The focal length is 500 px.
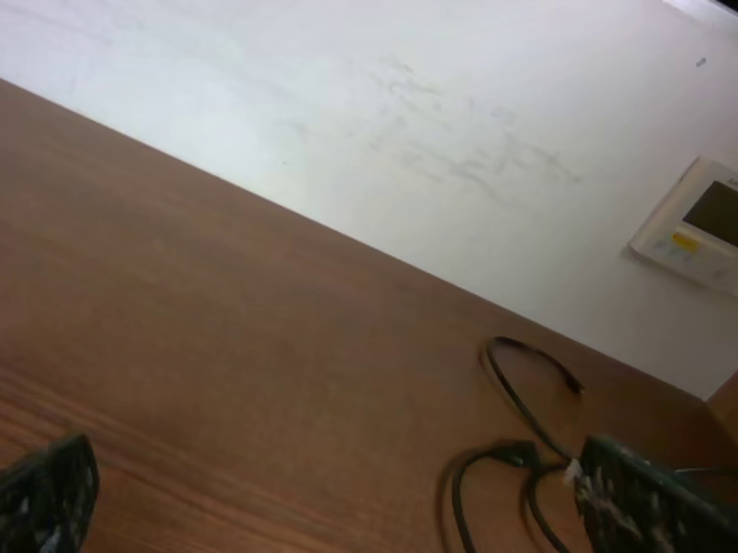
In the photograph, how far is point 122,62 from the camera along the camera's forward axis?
55.3cm

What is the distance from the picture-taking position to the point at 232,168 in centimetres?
60.4

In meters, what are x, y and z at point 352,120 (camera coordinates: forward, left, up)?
(0.570, 0.019, 0.179)

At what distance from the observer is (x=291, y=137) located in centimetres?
58.3

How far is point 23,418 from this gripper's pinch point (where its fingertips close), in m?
0.236

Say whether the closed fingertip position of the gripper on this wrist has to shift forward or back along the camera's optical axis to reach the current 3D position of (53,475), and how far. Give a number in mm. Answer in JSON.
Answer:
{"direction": "back", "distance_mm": 17}

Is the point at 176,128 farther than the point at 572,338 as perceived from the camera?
No

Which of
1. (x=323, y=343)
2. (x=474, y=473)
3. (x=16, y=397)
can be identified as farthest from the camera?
(x=323, y=343)

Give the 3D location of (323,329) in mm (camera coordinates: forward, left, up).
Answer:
(441, 40, -47)

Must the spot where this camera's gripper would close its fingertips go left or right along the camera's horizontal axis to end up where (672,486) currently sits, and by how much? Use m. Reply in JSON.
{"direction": "right", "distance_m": 0.049}

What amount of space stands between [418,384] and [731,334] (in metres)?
0.483

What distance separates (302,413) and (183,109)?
410 millimetres

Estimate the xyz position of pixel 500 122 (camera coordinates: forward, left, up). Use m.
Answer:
(0.562, -0.145, 0.172)

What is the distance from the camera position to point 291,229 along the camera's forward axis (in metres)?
0.579

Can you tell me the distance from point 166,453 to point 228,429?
4.3 cm

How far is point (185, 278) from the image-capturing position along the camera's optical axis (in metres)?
0.410

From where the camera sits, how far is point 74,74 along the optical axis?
22.11 inches

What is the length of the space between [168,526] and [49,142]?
435 millimetres

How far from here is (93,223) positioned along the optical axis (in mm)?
414

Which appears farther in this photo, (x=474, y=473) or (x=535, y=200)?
(x=535, y=200)

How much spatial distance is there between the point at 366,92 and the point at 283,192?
0.513ft

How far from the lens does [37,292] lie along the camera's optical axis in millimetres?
323

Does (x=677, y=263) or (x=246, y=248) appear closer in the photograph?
(x=246, y=248)

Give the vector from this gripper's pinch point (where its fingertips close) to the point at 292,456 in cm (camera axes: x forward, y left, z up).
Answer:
(21.5, 4.2, -7.8)

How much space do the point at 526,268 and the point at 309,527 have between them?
46.0 centimetres

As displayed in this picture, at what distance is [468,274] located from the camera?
0.652 m

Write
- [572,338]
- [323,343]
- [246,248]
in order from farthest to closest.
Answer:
1. [572,338]
2. [246,248]
3. [323,343]
